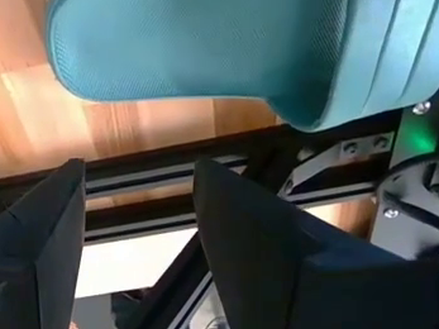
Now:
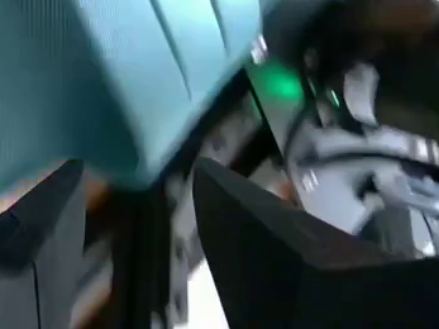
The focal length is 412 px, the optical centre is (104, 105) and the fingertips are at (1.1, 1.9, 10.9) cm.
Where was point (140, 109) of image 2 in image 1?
[331, 94]
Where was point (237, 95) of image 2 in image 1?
[387, 126]
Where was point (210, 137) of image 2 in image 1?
[348, 140]
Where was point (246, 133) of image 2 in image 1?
[373, 152]
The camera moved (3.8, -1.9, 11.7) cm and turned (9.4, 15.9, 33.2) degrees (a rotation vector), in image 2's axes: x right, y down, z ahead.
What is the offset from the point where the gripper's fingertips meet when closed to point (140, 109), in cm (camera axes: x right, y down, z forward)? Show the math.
In image 1: (331, 94)
Lens distortion: small
Without the rotation = (331, 94) rotated by (-9.4, -15.9, -33.2) degrees = (183, 77)
Shift in x = 183 - 140 = 43 px
Pixels from centre = 183 - 104 = 79 px
Depth = (focal length * move right - pixels from centre * move ahead) / shift = (412 * 3.8 - 79 * 11.7) / 43 = (1565.6 - 924.3) / 43 = 641.3 / 43 = 14.9 cm
Right of the camera = (x - centre x) * depth / focal length = (140 - 104) * 14.9 / 412 = 1.3 cm
Down from the camera = (y - centre y) * depth / focal length = (109 - 105) * 14.9 / 412 = 0.1 cm
Offset = (right, down, depth) - fingertips = (1.3, 0.1, 14.9) - (1.1, 1.9, 10.9) = (0.2, -1.8, 4.0) cm
Between the fingers? no
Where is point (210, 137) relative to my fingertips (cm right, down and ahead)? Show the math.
In image 1: (348, 140)
Lens distortion: small
Without the rotation = (348, 140) rotated by (-9.4, -15.9, -33.2) degrees = (218, 103)
Shift in y = 103 - 137 = -34 px
Pixels from centre = 103 - 105 = -2 px
Depth = (focal length * move down - pixels from centre * move ahead) / shift = (412 * (-1.9) - (-2) * 11.7) / (-34) = (-782.8 - (-23.4)) / (-34) = -759.4 / (-34) = 22.3 cm
Right of the camera = (x - centre x) * depth / focal length = (210 - 104) * 22.3 / 412 = 5.7 cm
Down from the camera = (y - centre y) * depth / focal length = (137 - 105) * 22.3 / 412 = 1.7 cm
Offset = (right, down, depth) - fingertips = (5.7, 1.7, 22.3) - (1.1, 1.9, 10.9) = (4.6, -0.2, 11.4) cm
Between the fingers? no
